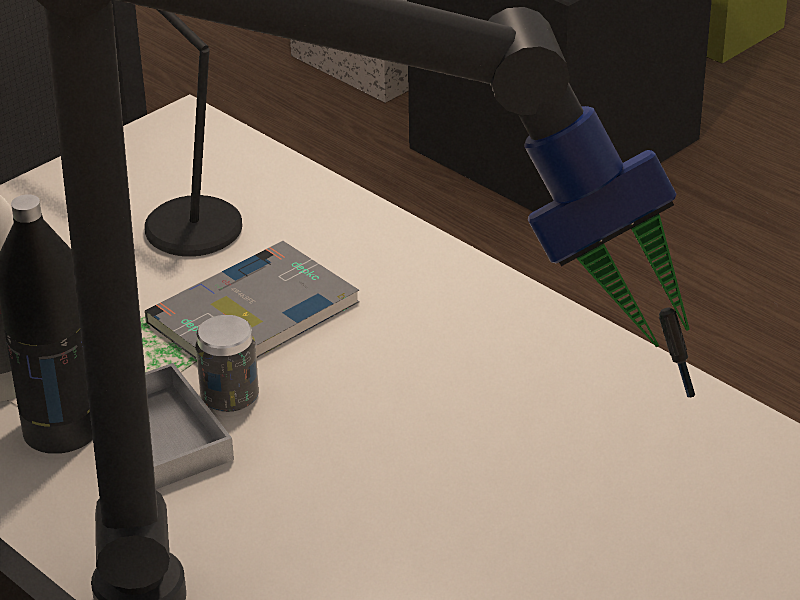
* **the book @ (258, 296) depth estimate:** 2.4 metres.
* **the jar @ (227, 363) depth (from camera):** 2.2 metres.
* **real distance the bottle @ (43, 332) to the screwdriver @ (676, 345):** 0.7 metres.
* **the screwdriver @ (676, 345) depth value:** 1.9 metres.
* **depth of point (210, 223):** 2.5 metres.
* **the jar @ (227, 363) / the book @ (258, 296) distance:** 0.2 metres.
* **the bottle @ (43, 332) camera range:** 2.1 metres.
